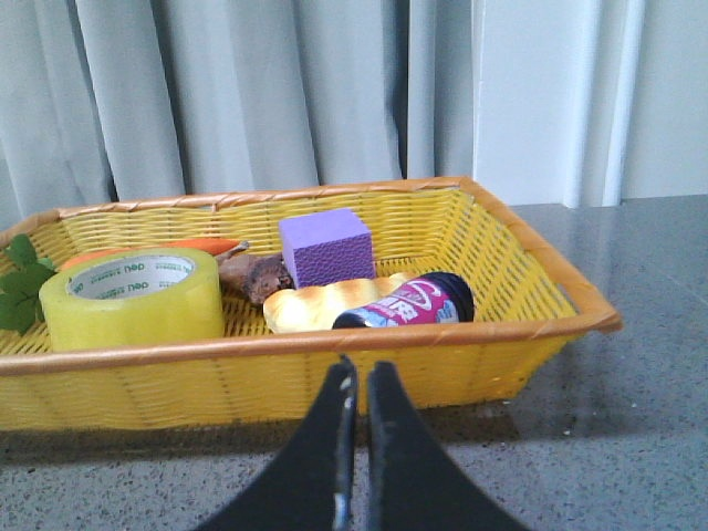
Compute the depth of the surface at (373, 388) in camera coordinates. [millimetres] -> Around 98 mm.
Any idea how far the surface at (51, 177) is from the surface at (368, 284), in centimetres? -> 45.4 cm or so.
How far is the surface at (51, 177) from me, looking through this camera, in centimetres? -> The camera is 61.7 cm from the surface at (51, 177).
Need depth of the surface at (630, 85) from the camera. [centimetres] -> The camera is 61.0 cm from the surface at (630, 85).
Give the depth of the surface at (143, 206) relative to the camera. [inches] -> Depth: 19.7 in.
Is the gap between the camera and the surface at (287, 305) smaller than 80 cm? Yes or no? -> Yes.
